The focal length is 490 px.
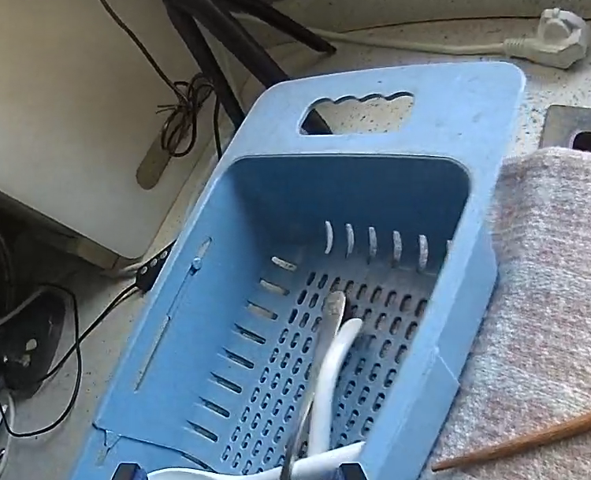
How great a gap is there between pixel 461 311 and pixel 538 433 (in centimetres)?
5.7

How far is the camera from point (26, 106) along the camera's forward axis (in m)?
0.365

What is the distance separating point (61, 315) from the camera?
49.4cm

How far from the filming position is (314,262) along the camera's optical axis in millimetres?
310

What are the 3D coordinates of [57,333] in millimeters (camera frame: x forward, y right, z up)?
(483, -262, -95)

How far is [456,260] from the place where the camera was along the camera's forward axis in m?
0.164

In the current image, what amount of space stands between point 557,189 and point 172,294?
21.6 centimetres

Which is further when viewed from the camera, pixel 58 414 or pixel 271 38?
pixel 271 38

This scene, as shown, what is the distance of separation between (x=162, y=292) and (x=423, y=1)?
1.002 feet

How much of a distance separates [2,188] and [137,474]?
35.3cm

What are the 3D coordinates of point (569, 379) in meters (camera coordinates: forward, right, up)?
(0.167, 0.111, -0.048)

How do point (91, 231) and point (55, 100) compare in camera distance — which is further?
point (91, 231)

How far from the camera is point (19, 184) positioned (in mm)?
369

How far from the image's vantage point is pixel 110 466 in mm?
255

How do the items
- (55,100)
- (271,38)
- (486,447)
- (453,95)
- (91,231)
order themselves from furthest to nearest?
(271,38) > (91,231) > (55,100) > (453,95) > (486,447)

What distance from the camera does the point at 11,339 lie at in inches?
20.33

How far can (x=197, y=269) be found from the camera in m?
0.287
